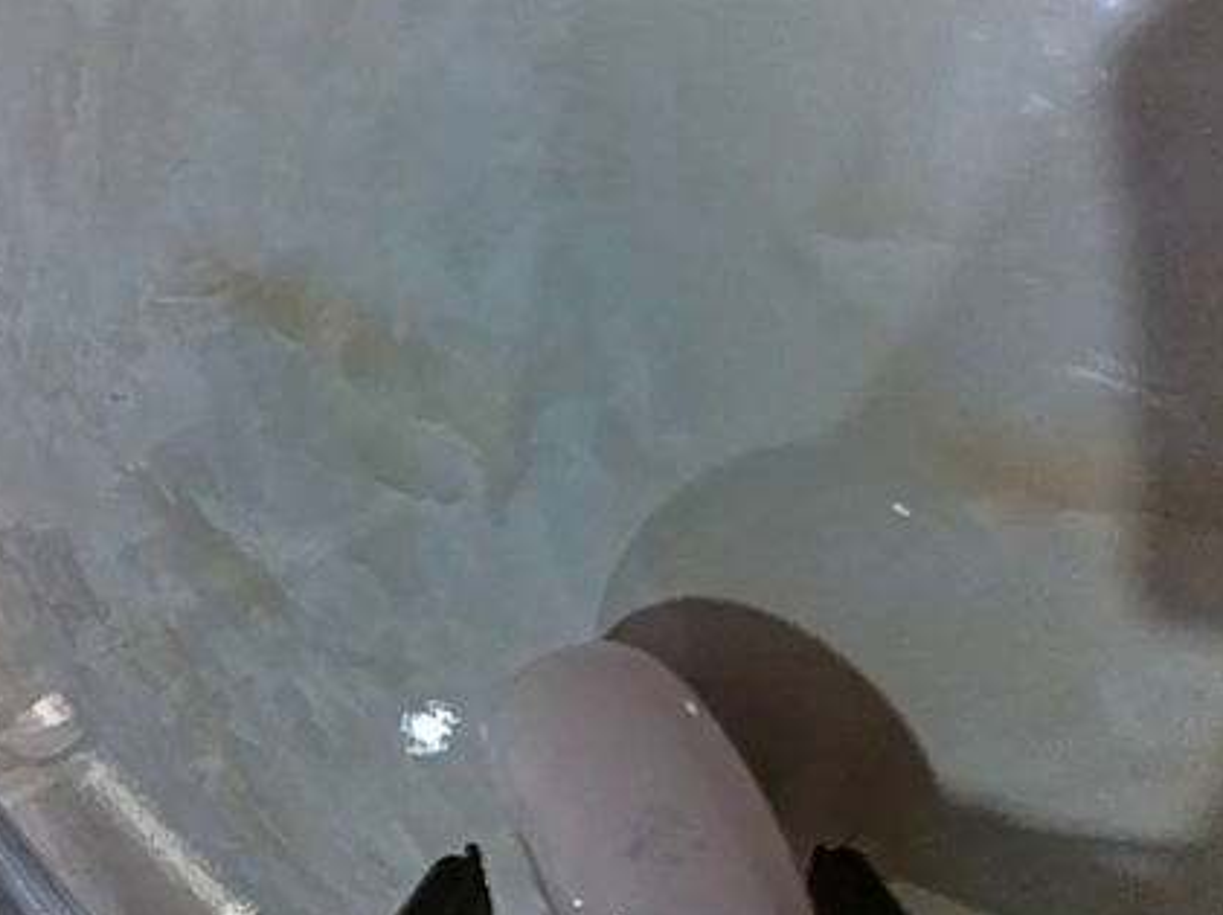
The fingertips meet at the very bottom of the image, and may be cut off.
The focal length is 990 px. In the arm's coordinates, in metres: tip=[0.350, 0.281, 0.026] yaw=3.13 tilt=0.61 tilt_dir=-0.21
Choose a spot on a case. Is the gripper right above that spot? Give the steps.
Case: pixel (663, 855)
Going straight down, the gripper lands at: (728, 808)
Gap right in the image ~ 0.009 m (measured parallel to the ground, though from here the point appears left of the landing spot)
Gap up in the image ~ 0.019 m (measured parallel to the ground, though from here the point appears below the landing spot)
Image right, in the arm's axes = (cos(yaw), sin(yaw)) = (cos(3.13), sin(3.13)) = (-1.000, 0.012)
Image up, in the arm's axes = (-sin(yaw), cos(yaw)) = (-0.012, -1.000)
Move = gap right * image right + gap up * image up = 0.009 * (-1.000, 0.012) + 0.019 * (-0.012, -1.000) = (-0.009, -0.019) m
New position = tip + move = (0.350, 0.281) + (-0.009, -0.019) = (0.341, 0.262) m
Length of the move = sqrt((-0.009)**2 + (-0.019)**2) = 0.021 m
Lined up (within 0.02 m)? 0.021 >= 0.02, so no
